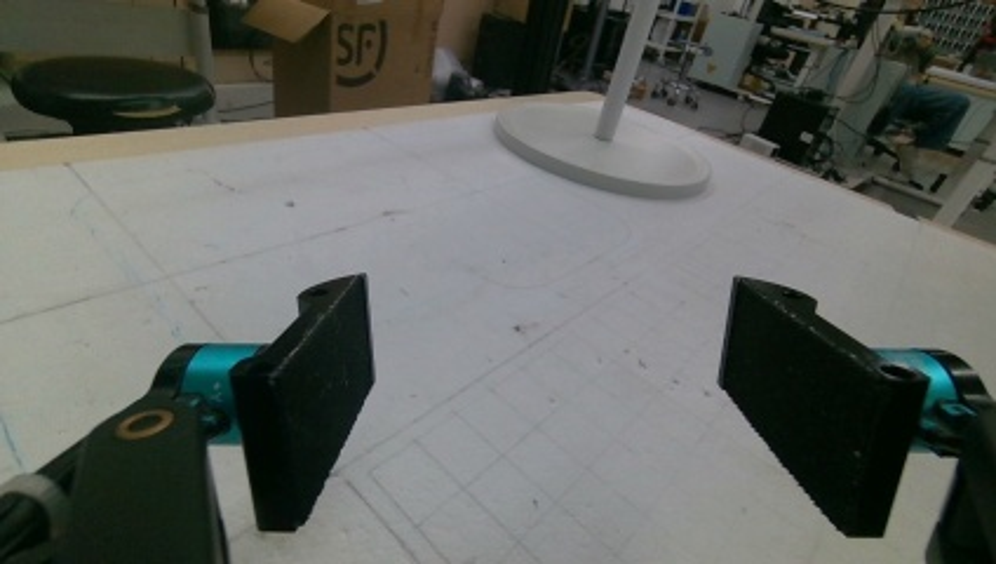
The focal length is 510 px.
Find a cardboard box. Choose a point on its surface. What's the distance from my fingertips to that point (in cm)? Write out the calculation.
Where the fingertips would meet: pixel (541, 316), depth: about 11.4 cm
Cardboard box: pixel (353, 45), depth: about 165.2 cm
Forward = object depth - fingertip depth = 165.2 - 11.4 = 153.8 cm
Right of the fingertips: about -48.1 cm
Down from the fingertips: about -77.7 cm
Straight-line distance = sqrt(forward^2 + right^2 + down^2) = sqrt(153.8^2 + (-48.1)^2 + (-77.7)^2) = 178.9 cm
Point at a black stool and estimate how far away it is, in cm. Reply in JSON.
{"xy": [111, 95], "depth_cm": 89.4}
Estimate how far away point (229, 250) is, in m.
0.244
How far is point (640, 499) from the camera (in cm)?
17.3
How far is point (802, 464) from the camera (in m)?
0.082
